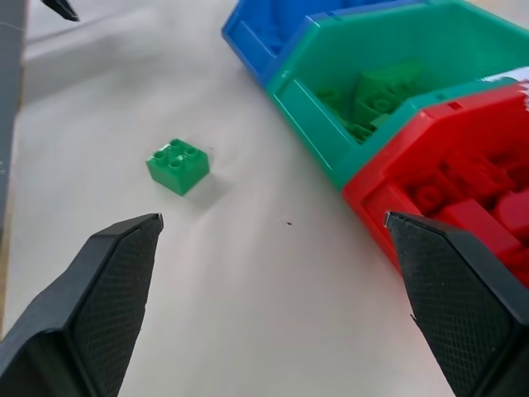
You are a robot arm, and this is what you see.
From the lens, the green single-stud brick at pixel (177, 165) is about 23 cm away.
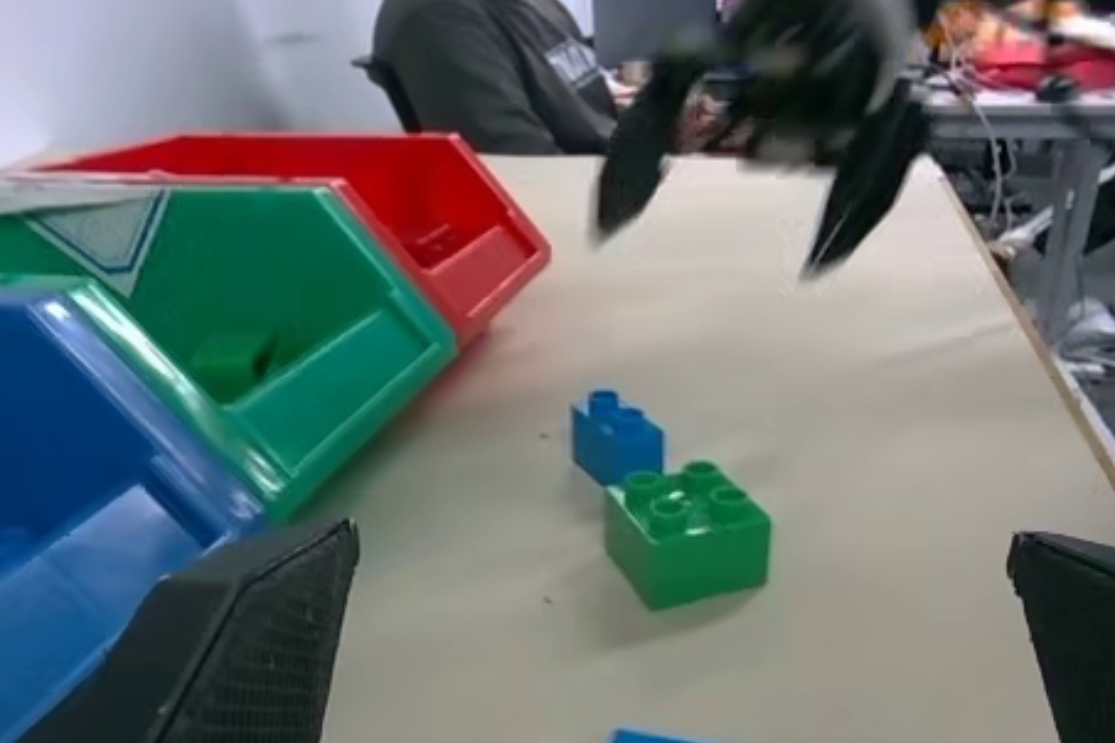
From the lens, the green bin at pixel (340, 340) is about 28 cm away.
